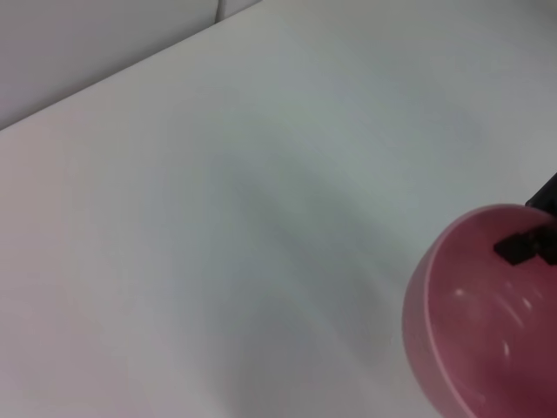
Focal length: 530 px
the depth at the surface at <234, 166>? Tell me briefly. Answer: The surface at <234, 166> sits 43.7 cm from the camera.
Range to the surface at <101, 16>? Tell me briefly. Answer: The surface at <101, 16> appears at a camera distance of 42.1 cm.
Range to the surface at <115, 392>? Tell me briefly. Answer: In this image, the depth of the surface at <115, 392> is roughly 37.7 cm.
